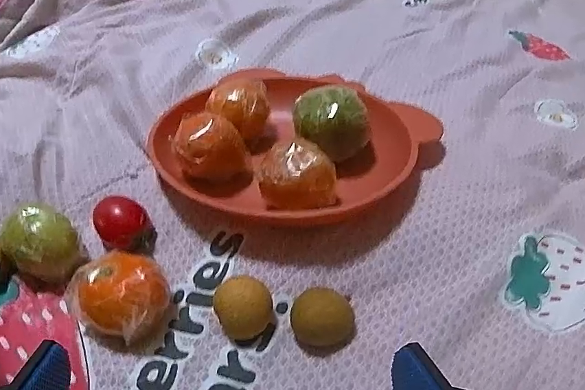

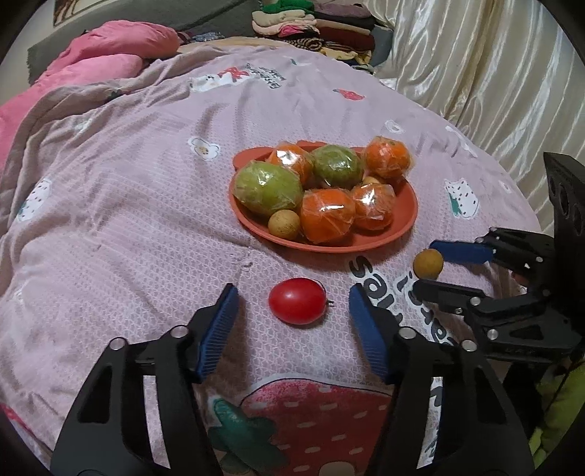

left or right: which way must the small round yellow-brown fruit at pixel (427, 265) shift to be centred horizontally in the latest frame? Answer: left
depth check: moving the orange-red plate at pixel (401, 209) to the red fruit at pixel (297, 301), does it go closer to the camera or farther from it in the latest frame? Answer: closer
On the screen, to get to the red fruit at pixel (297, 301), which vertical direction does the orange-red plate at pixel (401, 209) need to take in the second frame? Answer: down
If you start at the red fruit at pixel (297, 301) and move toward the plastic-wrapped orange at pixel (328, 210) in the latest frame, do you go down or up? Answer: up
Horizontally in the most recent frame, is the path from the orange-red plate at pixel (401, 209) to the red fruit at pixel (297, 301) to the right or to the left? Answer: left
